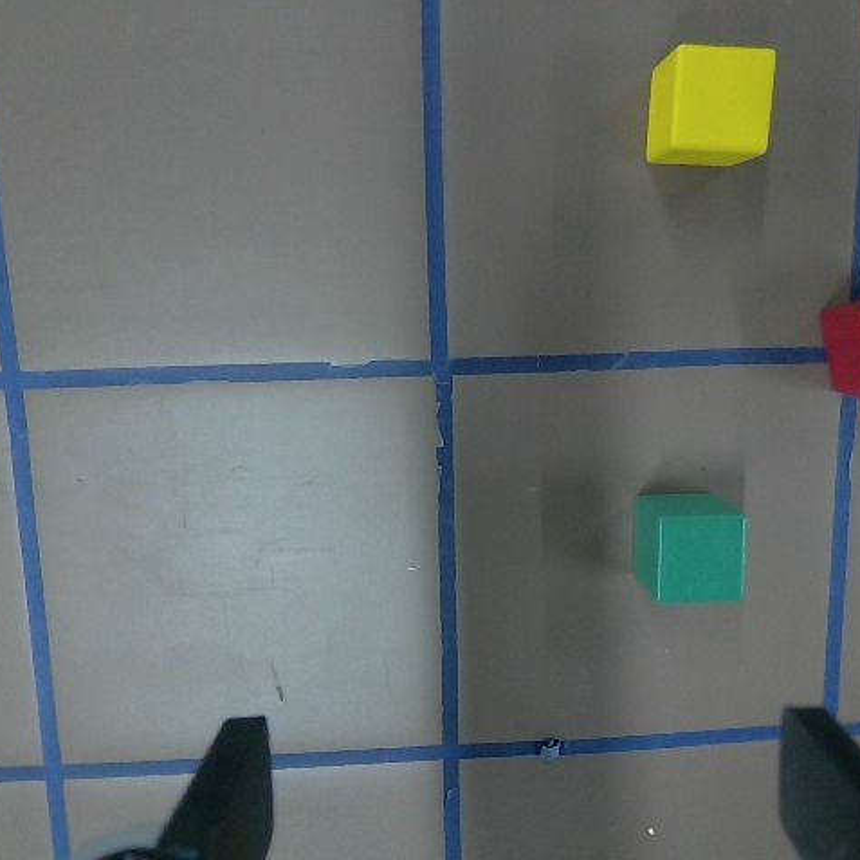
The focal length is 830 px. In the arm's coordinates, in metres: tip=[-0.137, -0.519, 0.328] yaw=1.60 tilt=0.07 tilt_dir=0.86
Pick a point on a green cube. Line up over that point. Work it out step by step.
Green cube: at (687, 534)
Going straight down, the gripper lands at: (444, 441)
Offset right in the picture ≈ 0.132 m
Offset up in the picture ≈ -0.047 m
Picture right, in the arm's axes = (cos(yaw), sin(yaw)) = (cos(1.60), sin(1.60)) = (-0.029, 1.000)
Picture up, in the arm's axes = (-sin(yaw), cos(yaw)) = (-1.000, -0.029)
Move = offset right · picture right + offset up · picture up = 0.132 · (-0.029, 1.000) + (-0.047) · (-1.000, -0.029) = (0.043, 0.133) m
Target = tip + move = (-0.137, -0.519) + (0.043, 0.133) = (-0.094, -0.386) m
Distance to move = √(0.043² + 0.133²) = 0.140 m
Lined up before moving (within 0.02 m)? 0.140 ≥ 0.02, so no
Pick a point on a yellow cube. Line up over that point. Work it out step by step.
Yellow cube: at (711, 92)
Going straight down, the gripper lands at: (444, 441)
Offset right in the picture ≈ 0.132 m
Offset up in the picture ≈ 0.183 m
Picture right, in the arm's axes = (cos(yaw), sin(yaw)) = (cos(1.60), sin(1.60)) = (-0.029, 1.000)
Picture up, in the arm's axes = (-sin(yaw), cos(yaw)) = (-1.000, -0.029)
Move = offset right · picture right + offset up · picture up = 0.132 · (-0.029, 1.000) + 0.183 · (-1.000, -0.029) = (-0.187, 0.127) m
Target = tip + move = (-0.137, -0.519) + (-0.187, 0.127) = (-0.324, -0.392) m
Distance to move = √((-0.187)² + 0.127²) = 0.226 m
Lined up before moving (within 0.02 m)? 0.226 ≥ 0.02, so no
